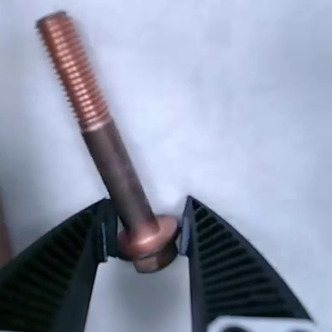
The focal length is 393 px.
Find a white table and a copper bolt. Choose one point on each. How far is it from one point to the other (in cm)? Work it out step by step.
White table: pixel (276, 80), depth ≈ 11.7 cm
Copper bolt: pixel (105, 144), depth ≈ 12.0 cm
Offset across the image ≈ 5.4 cm
Depth offset = 12.0 - 11.7 = 0.3 cm
Total distance = √(offset across the image² + depth offset²) = √(5.4² + 0.3²) = 5.4 cm
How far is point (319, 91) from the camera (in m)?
0.117
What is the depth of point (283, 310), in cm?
8.6
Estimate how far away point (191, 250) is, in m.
0.109
